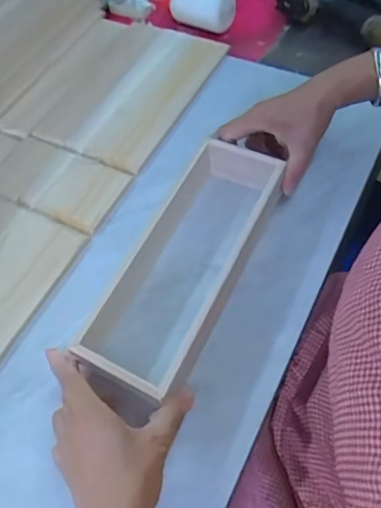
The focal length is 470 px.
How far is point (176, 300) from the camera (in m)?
0.454
